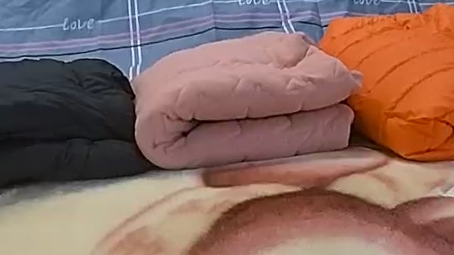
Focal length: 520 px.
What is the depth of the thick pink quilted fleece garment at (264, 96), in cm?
50.2
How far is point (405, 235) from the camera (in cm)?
37.0
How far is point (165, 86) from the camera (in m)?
0.49
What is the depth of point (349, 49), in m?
0.61
